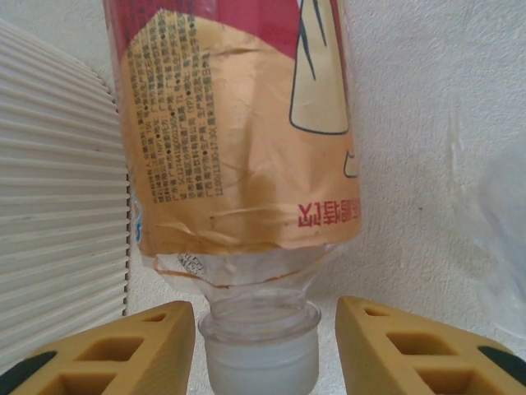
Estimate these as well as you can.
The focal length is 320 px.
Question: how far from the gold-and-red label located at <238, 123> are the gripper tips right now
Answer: approximately 5.9 cm

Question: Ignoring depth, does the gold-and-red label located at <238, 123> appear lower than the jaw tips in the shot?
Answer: no

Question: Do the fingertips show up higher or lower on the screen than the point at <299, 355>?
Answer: higher

